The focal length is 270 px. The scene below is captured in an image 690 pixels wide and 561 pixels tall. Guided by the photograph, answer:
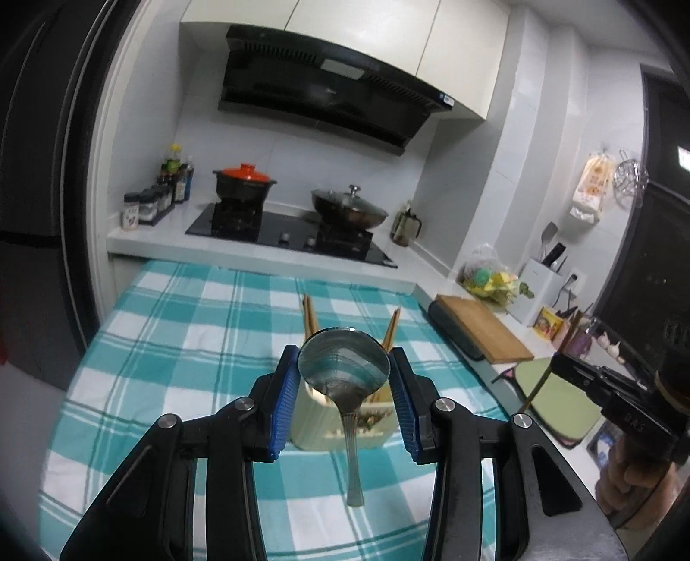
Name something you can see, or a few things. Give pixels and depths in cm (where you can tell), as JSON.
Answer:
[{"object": "cream ribbed plastic utensil holder", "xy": [311, 421], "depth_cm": 29.4}, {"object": "teal-and-white checked tablecloth", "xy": [181, 345], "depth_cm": 41.7}, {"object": "polished steel spoon", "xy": [344, 367]}]

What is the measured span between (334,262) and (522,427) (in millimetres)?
797

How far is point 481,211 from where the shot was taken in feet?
3.08

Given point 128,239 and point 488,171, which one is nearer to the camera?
point 128,239

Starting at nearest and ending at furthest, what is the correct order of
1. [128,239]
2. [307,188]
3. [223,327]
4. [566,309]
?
[223,327]
[128,239]
[566,309]
[307,188]

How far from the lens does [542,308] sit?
0.83 metres

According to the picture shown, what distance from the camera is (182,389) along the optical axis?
1.116 feet

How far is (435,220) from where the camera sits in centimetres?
117.6

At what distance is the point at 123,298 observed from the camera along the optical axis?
44.8cm

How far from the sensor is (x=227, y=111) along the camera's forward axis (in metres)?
0.92

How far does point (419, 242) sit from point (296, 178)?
672 millimetres

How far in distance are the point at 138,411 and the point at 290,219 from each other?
0.97 m

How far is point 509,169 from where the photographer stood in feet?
2.86

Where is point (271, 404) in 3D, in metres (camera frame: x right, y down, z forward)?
(-0.024, 0.039, 0.079)

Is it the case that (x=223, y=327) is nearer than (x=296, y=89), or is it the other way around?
(x=223, y=327)

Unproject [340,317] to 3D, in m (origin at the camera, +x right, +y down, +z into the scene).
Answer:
(-0.006, 0.080, 0.671)

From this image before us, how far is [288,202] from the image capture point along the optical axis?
1.22 meters

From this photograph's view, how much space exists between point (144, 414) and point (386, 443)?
37.7 centimetres
